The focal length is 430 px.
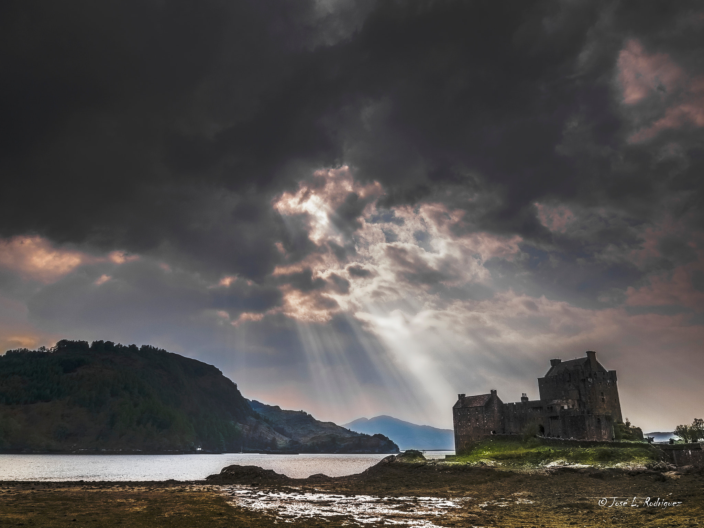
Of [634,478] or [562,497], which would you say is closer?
[562,497]

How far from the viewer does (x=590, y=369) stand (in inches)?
3063

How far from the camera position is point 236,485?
5772 centimetres

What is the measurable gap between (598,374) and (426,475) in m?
37.5

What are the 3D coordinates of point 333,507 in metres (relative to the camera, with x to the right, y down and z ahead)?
(-1.63, 21.15, 37.28)

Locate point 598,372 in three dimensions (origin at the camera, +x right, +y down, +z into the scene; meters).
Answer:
(44.54, 19.67, 77.62)

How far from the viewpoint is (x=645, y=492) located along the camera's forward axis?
3903 centimetres

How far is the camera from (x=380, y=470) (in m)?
75.8

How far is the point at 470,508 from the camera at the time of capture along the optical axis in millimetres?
35406

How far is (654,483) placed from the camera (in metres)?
43.6

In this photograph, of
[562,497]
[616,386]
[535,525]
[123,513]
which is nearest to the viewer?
[535,525]

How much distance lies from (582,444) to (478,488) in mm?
23934

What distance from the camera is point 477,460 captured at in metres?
68.6

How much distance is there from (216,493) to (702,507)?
145 ft

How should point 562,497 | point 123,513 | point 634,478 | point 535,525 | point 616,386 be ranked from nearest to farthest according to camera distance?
point 535,525 → point 123,513 → point 562,497 → point 634,478 → point 616,386

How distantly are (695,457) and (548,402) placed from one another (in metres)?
24.0

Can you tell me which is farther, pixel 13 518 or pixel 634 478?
pixel 634 478

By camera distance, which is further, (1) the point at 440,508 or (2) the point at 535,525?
(1) the point at 440,508

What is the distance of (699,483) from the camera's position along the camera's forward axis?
40.3 meters

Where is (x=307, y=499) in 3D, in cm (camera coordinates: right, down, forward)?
(-447, 2348, 4278)

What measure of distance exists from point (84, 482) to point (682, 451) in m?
78.5

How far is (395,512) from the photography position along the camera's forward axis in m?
34.3

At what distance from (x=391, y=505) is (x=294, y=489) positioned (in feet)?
60.2
